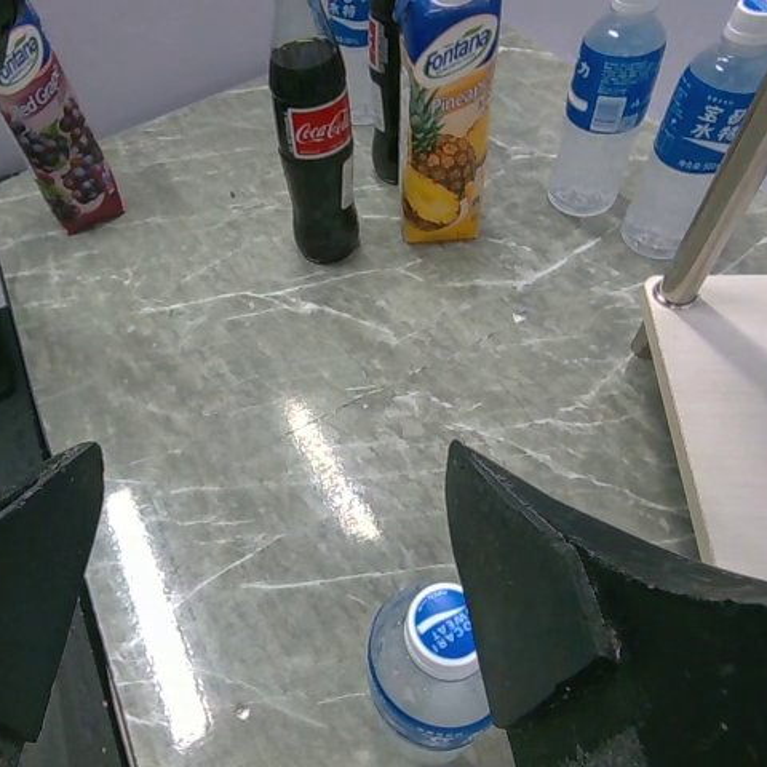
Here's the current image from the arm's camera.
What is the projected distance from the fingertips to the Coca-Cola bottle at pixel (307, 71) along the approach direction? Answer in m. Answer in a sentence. Along the gripper's pointing direction, the Coca-Cola bottle at pixel (307, 71) lies ahead of the fingertips by 0.393 m.
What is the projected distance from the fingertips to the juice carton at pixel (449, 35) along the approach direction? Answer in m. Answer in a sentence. Along the gripper's pointing direction, the juice carton at pixel (449, 35) lies ahead of the fingertips by 0.399 m.
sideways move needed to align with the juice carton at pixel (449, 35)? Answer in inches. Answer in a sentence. The left/right gap between the gripper fingers and the juice carton at pixel (449, 35) measures 4.5 in to the right.
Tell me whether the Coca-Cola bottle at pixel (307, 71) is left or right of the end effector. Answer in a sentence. To grasp the Coca-Cola bottle at pixel (307, 71), the jaws have to slide right.
